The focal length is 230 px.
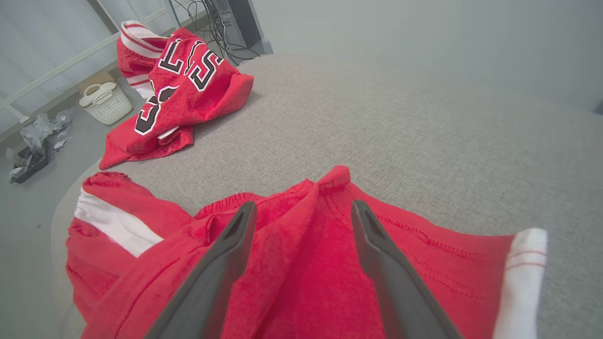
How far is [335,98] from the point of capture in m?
0.276

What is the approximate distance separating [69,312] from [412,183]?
0.293 metres

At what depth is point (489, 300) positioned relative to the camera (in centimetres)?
10.8

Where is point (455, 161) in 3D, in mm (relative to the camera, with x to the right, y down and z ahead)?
(119, -6, 180)

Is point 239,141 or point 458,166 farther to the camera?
point 239,141

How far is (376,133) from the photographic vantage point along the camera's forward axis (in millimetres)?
218

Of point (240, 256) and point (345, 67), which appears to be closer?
point (240, 256)

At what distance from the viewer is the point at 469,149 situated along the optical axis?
0.185 m

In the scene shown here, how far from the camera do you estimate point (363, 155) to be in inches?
7.95

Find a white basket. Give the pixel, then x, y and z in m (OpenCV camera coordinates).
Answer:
(105, 101), at (-1.006, -0.345, 1.165)

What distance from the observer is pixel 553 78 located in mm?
384

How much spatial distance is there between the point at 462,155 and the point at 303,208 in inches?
5.50

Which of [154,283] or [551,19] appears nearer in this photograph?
[154,283]

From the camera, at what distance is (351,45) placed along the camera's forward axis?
0.623 meters

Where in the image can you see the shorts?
(424, 263)

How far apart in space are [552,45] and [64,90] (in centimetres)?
247.7

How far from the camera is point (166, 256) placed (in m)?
0.115

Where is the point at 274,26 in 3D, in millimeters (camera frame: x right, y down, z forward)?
(-92, -475, 771)

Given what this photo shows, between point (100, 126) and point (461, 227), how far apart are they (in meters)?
1.673
